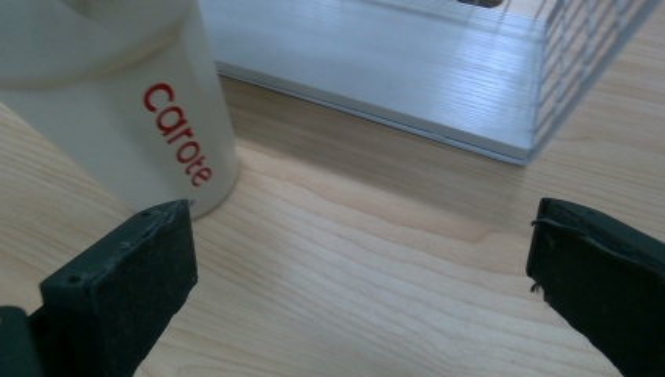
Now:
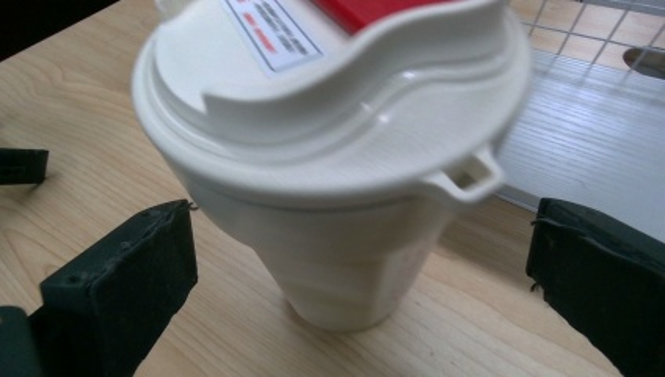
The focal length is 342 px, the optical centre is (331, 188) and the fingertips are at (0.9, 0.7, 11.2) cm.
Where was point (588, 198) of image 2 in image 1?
[394, 97]
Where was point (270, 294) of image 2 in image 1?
[115, 204]
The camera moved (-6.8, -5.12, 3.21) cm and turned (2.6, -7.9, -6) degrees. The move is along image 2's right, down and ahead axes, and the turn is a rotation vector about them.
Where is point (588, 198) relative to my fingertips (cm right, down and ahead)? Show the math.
Match in image 1: (394, 97)
Lens distortion: small
Without the rotation = (394, 97) rotated by (-2.6, 7.9, 6) degrees = (452, 120)
Parallax in x = 452 − 588 = -136 px
Pixels from centre = 452 − 331 = 121 px
Depth = (focal length × move right − pixels from centre × move ahead) / parallax = (342 × (-6.8) − 121 × 3.21) / (-136) = (-2325.6 − 388.41) / (-136) = -2714.01 / (-136) = 20.0 cm
Right of the camera ≈ 15.2 cm
Down from the camera ≈ 0.6 cm
From the fingertips = (right, down, depth) − fingertips = (15.2, 0.6, 20.0) − (0.9, 0.7, 11.2) = (14.3, -0.1, 8.8) cm
If I closed now, would that point be between the fingertips? no
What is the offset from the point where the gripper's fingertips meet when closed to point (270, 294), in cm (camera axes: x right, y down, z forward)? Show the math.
Match in image 1: (115, 204)
Lens distortion: small
Without the rotation = (115, 204) rotated by (-2.6, 7.9, 6) degrees = (174, 199)
Parallax in x = 174 − 270 = -96 px
Pixels from centre = 174 − 331 = -157 px
Depth = (focal length × move right − pixels from centre × move ahead) / parallax = (342 × (-6.8) − (-157) × 3.21) / (-96) = (-2325.6 − (-503.97)) / (-96) = -1821.63 / (-96) = 19.0 cm
Right of the camera = (x − centre x) × depth / focal length = (270 − 331) × 19.0 / 342 = -3.4 cm
Down from the camera = (y − centre y) × depth / focal length = (294 − 188) × 19.0 / 342 = 5.9 cm
From the fingertips = (right, down, depth) − fingertips = (-3.4, 5.9, 19.0) − (0.9, 0.7, 11.2) = (-4.3, 5.2, 7.8) cm
If I closed now, would that point be between the fingertips? no
